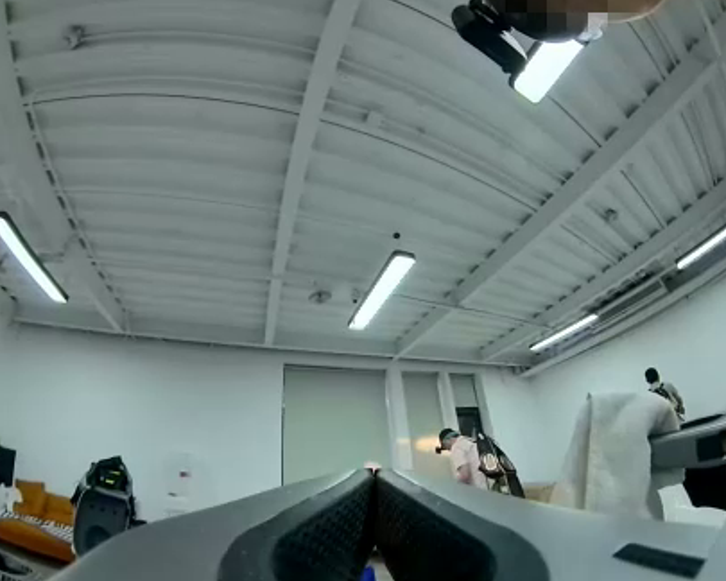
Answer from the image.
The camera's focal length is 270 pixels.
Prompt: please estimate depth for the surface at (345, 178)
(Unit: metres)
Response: 1.85 meters from the camera.

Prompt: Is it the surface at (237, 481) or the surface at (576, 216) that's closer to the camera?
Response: Should be the surface at (576, 216).

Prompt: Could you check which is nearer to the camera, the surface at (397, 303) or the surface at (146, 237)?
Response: It's the surface at (146, 237).

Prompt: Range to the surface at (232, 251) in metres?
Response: 2.30 meters from the camera.

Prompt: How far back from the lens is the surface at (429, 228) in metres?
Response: It's about 2.28 meters away.

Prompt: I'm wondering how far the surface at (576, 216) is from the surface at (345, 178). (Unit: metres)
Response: I get 2.10 meters.

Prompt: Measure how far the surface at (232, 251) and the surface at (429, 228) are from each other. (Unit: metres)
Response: 1.72 meters

